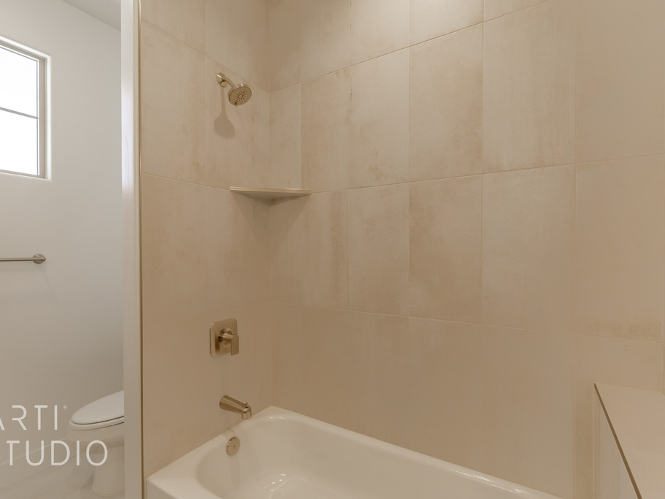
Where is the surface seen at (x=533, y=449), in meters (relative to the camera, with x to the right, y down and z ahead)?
(0.64, 0.64, 1.14)

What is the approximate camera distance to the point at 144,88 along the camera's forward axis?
1.16 m

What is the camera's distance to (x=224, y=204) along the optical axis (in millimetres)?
1444

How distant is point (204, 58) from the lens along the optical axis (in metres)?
1.36

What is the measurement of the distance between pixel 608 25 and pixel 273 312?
156 centimetres

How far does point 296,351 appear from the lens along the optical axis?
1.62 m

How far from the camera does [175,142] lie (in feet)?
4.09

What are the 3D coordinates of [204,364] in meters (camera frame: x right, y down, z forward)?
(-0.50, 0.44, 1.36)

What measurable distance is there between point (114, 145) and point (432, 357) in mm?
2348

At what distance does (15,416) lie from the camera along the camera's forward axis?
1.87m

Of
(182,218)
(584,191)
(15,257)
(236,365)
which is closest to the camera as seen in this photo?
(584,191)

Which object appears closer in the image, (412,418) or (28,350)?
(412,418)

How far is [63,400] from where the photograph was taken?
2.07 m

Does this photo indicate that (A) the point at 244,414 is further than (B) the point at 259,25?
No

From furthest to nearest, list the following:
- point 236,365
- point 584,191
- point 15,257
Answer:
point 15,257
point 236,365
point 584,191

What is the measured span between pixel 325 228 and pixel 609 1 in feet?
3.74

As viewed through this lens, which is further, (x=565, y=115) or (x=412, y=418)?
(x=412, y=418)

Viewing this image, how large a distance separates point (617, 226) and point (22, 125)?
111 inches

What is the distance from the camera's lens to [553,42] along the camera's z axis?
3.59ft

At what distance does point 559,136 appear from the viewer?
1.09 meters

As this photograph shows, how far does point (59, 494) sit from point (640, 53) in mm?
2946

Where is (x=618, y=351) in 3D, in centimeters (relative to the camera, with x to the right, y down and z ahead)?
(82, 29, 103)

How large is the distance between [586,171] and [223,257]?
4.19ft
